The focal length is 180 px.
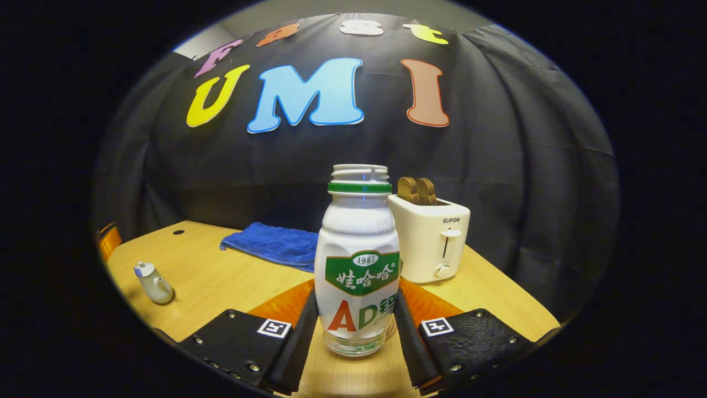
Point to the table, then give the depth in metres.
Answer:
(221, 282), 0.235 metres

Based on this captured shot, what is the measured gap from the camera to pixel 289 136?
426mm

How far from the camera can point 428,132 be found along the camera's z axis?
1.406ft

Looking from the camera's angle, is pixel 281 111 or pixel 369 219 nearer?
pixel 369 219

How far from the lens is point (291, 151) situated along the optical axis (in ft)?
1.432

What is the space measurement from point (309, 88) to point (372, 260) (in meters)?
0.529

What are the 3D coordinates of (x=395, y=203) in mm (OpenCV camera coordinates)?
(79, 0, 335)

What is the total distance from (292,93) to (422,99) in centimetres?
37.6

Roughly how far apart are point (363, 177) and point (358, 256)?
1.84 inches

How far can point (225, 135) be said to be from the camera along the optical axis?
41.7cm

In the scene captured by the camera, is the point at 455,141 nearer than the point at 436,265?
No

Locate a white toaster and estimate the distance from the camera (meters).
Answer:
[431,240], 0.250 meters

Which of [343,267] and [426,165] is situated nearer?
[343,267]

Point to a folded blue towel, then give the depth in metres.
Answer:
(273, 243), 0.401 metres

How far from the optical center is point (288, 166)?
0.447 m

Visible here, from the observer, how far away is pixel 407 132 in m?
0.429

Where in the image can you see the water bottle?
(358, 265)

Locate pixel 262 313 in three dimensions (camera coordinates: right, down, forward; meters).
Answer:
(-0.054, 0.073, 0.074)

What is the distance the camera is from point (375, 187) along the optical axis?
9.2 centimetres

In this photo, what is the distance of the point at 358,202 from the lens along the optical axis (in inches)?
3.65

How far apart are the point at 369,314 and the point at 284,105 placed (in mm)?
544
